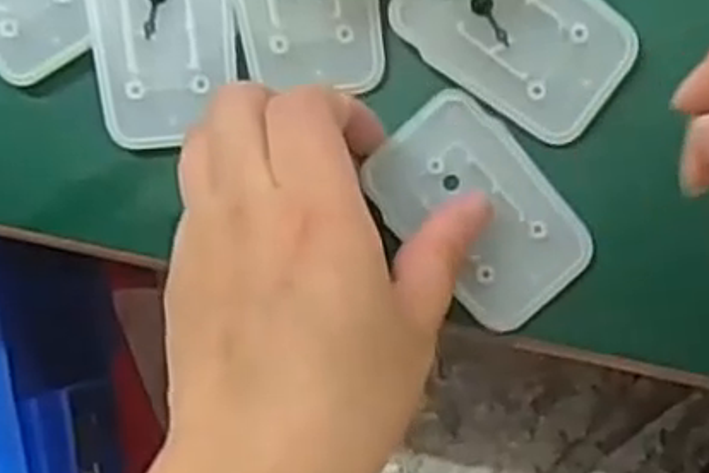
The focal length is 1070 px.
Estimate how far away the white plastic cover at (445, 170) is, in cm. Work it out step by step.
Edges: (401, 125), (556, 297)
Real size ≈ 7.1 cm
Size in the image = √((556 − 401)² + (297 − 125)²) = 232 px
Distance = focal length × real size / size in the image = 1070 × 7.1 / 232 = 32.7 cm
